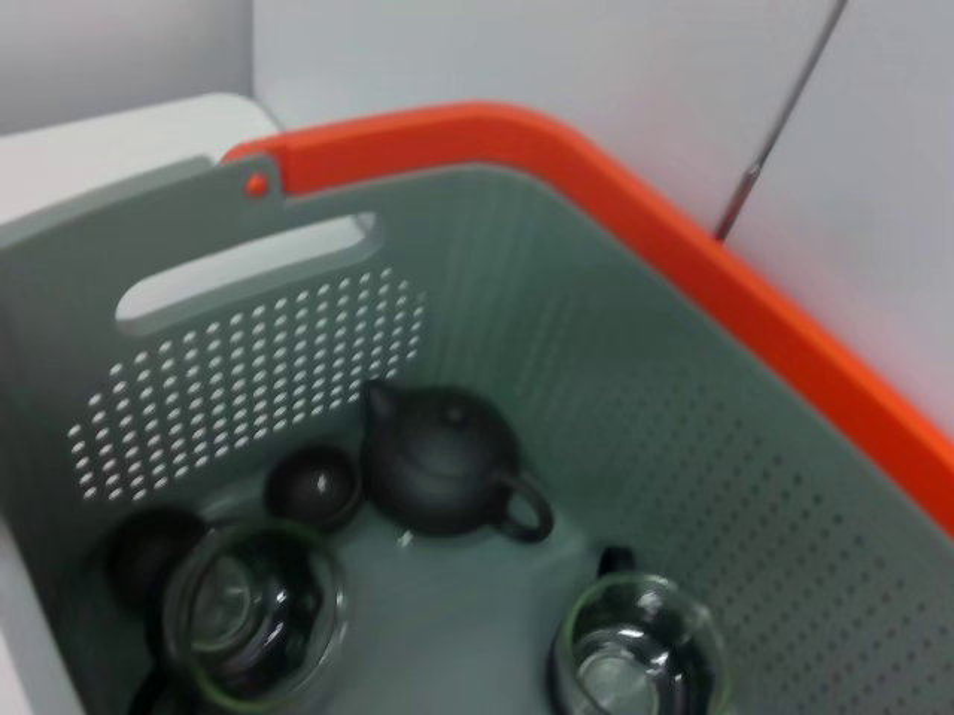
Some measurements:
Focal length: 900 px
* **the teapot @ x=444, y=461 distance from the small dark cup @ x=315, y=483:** 65 mm
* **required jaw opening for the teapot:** 84 mm
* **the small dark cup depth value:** 445 mm
